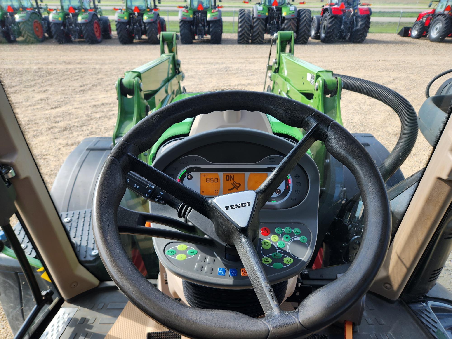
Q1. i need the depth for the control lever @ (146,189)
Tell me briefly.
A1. 66.6 cm.

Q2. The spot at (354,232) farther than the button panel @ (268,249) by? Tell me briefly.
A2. Close to 29.1 cm.

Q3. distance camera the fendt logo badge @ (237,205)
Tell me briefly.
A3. 57.7 cm from the camera.

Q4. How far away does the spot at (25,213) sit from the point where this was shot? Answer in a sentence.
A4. The depth is 82.0 cm.

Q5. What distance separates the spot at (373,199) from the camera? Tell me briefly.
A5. 57.6 cm, roughly.

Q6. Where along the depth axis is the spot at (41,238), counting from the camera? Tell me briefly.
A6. 86.4 cm.

